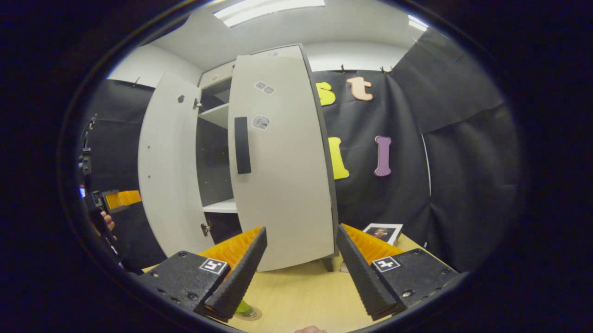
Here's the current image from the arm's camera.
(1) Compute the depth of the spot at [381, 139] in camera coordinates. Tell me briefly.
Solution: Maybe 32.1 inches.
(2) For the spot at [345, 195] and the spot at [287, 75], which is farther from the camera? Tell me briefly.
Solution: The spot at [345, 195] is the farther one.
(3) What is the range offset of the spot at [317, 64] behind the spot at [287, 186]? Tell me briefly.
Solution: My estimate is 23.8 inches.
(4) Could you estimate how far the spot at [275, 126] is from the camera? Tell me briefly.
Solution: About 14.4 inches.
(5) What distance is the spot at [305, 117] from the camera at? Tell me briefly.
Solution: Roughly 15.1 inches from the viewpoint.
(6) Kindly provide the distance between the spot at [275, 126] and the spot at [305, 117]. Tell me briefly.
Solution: Estimated: 3.4 inches.
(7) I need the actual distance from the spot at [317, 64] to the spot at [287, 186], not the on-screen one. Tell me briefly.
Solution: Just about 49.9 inches.
